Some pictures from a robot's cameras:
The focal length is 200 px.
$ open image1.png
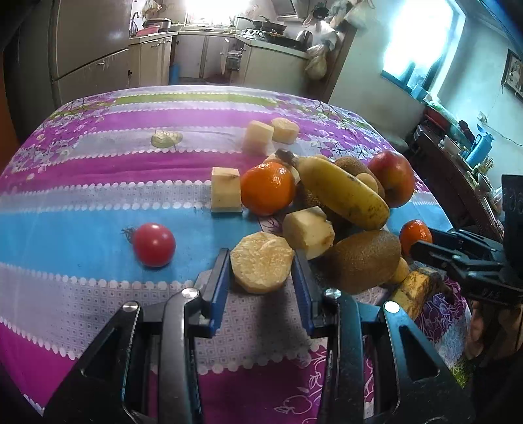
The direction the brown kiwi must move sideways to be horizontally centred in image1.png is left.
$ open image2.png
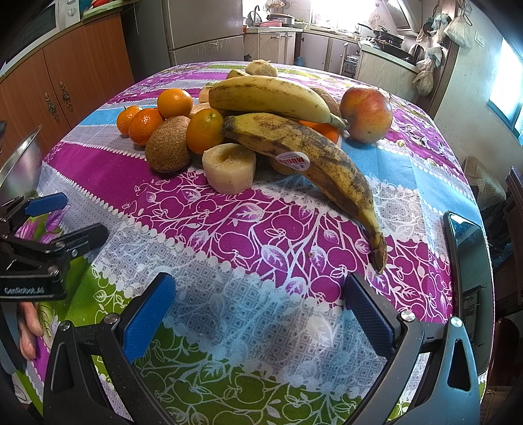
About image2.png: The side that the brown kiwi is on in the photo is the left.
